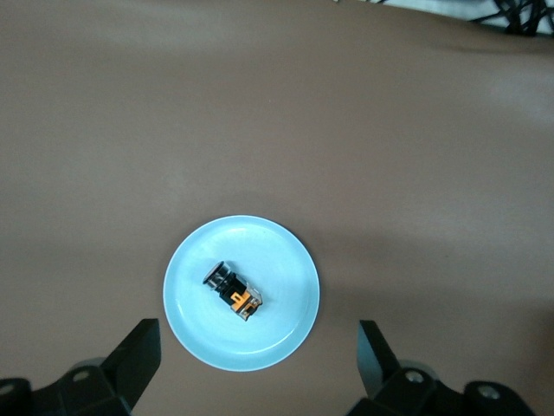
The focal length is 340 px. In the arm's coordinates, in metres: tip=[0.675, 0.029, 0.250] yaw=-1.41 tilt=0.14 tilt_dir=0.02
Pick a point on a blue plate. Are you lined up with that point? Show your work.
Blue plate: pixel (260, 250)
Going straight down, the gripper lands at: (268, 272)
Offset right in the image ≈ -0.009 m
Offset up in the image ≈ 0.027 m
Image right, in the arm's axes = (cos(yaw), sin(yaw)) = (cos(-1.41), sin(-1.41)) = (0.160, -0.987)
Image up, in the arm's axes = (-sin(yaw), cos(yaw)) = (0.987, 0.160)
Move = offset right × image right + offset up × image up = -0.009 × (0.160, -0.987) + 0.027 × (0.987, 0.160) = (0.025, 0.013) m
Target = tip + move = (0.675, 0.029) + (0.025, 0.013) = (0.700, 0.042) m
Distance to move = √(0.025² + 0.013²) = 0.028 m
Lined up (within 0.02 m)? 0.028 ≥ 0.02, so no
